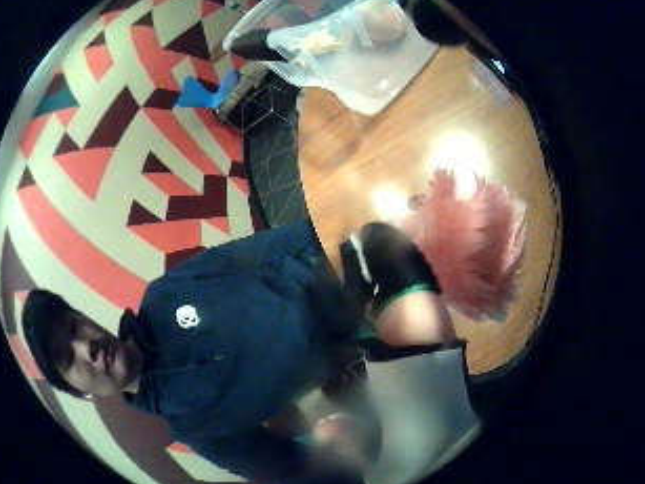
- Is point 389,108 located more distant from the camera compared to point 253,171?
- no
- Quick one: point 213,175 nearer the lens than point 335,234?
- no
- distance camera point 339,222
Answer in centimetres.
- 28 centimetres.
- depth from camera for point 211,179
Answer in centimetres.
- Around 131 centimetres.
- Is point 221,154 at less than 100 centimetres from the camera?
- no
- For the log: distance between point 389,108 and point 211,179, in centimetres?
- Roughly 169 centimetres.
